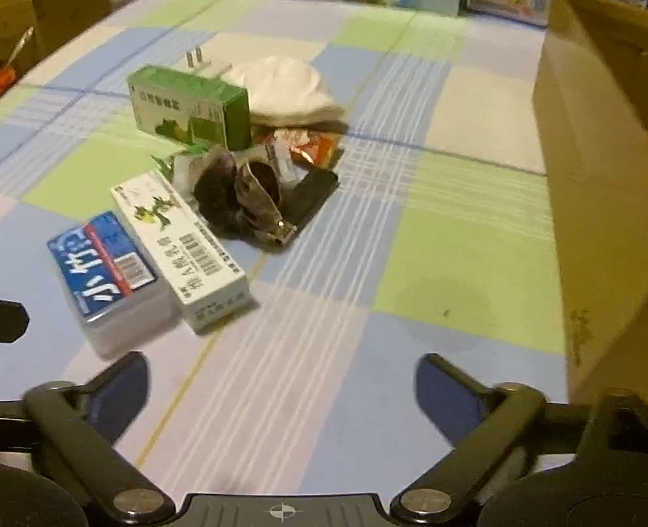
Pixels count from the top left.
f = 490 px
distance camera to point (519, 105) ... 44.5 cm.
depth of point (643, 387) ... 20.9 cm.
camera depth of point (515, 181) ... 36.5 cm.
point (432, 480)/point (509, 207) farther from lens ... Point (509, 207).
sensor-to-point (565, 253) distance ... 29.2 cm.
